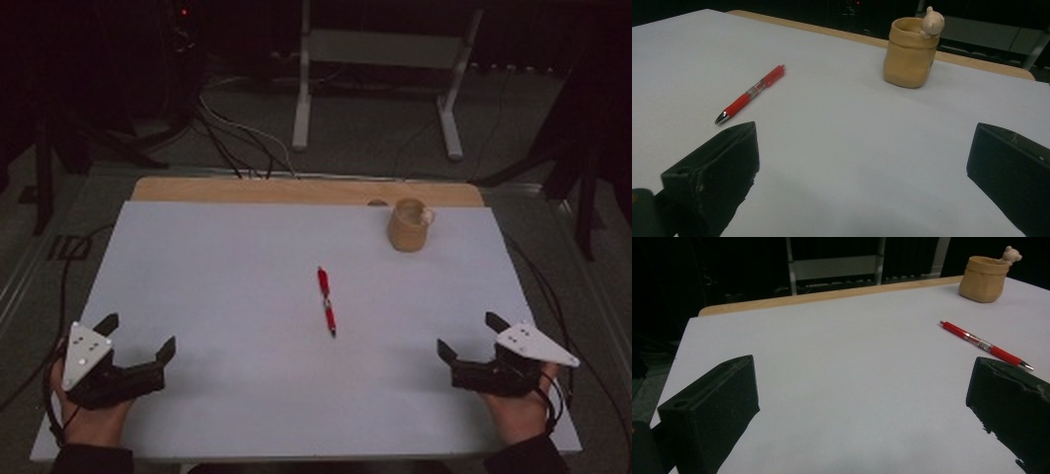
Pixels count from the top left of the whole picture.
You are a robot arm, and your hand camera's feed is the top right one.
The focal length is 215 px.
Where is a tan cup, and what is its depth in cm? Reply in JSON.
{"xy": [909, 52], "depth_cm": 28.6}
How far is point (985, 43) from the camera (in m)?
1.543
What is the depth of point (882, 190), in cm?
19.2
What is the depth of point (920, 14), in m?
1.575
